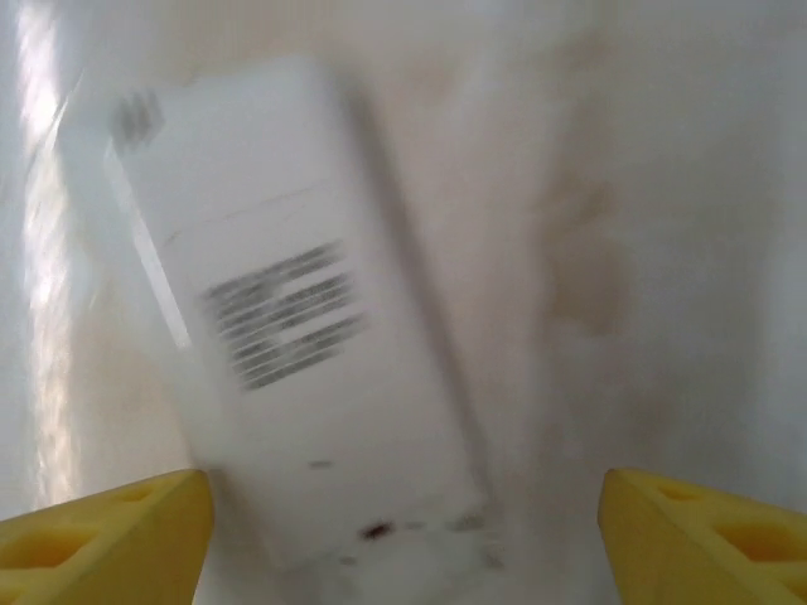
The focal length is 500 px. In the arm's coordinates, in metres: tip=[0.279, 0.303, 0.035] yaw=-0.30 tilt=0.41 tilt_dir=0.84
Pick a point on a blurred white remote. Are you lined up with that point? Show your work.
Blurred white remote: pixel (291, 328)
Going straight down, the gripper lands at: (395, 468)
Error right in the image ≈ -0.021 m
Error up in the image ≈ 0.031 m
Image right, in the arm's axes = (cos(yaw), sin(yaw)) = (cos(-0.30), sin(-0.30)) = (0.955, -0.296)
Image up, in the arm's axes = (-sin(yaw), cos(yaw)) = (0.296, 0.955)
Move = error right · image right + error up · image up = -0.021 · (0.955, -0.296) + 0.031 · (0.296, 0.955) = (-0.011, 0.036) m
Goal = tip + move = (0.279, 0.303) + (-0.011, 0.036) = (0.268, 0.339) m
Distance to move = √((-0.011)² + 0.036²) = 0.038 m
Lined up (within 0.02 m)? 0.038 ≥ 0.02, so no
